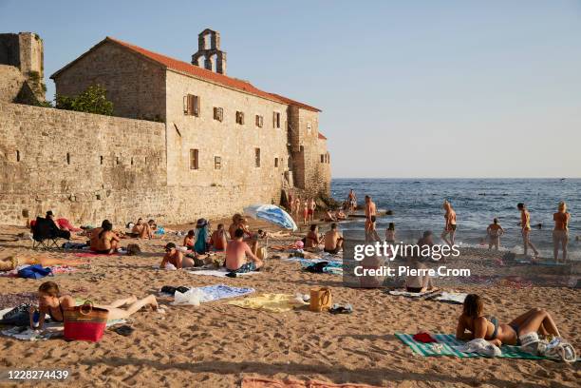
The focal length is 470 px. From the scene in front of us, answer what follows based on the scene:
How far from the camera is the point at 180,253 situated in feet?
38.2

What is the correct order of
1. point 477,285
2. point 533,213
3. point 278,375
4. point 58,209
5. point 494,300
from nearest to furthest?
point 278,375 < point 494,300 < point 477,285 < point 58,209 < point 533,213

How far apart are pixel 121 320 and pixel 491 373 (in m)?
5.03

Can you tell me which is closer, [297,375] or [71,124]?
[297,375]

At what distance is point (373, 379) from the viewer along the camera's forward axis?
532 cm

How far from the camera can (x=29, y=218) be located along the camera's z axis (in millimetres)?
16344

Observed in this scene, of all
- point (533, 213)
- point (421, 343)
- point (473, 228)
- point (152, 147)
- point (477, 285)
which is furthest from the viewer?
point (533, 213)

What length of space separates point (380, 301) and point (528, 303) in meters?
3.25

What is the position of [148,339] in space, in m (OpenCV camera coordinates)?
(-1.91, 1.94, 6.27)

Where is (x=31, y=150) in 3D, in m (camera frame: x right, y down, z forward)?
(-9.22, -1.54, 16.66)

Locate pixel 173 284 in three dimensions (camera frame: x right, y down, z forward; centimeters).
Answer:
(-244, 189, 973)

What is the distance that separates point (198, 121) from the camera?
2606 centimetres

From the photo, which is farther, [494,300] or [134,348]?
[494,300]

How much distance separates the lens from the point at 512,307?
9.27 metres

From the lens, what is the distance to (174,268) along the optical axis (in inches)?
445

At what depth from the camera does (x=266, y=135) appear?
33875 mm

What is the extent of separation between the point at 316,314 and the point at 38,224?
8943 mm

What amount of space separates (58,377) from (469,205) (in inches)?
2346

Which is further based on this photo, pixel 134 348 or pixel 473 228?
pixel 473 228

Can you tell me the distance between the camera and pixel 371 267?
33.8 feet

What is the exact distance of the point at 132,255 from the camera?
1300 cm

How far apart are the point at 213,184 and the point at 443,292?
19480mm

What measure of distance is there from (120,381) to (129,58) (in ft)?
72.8
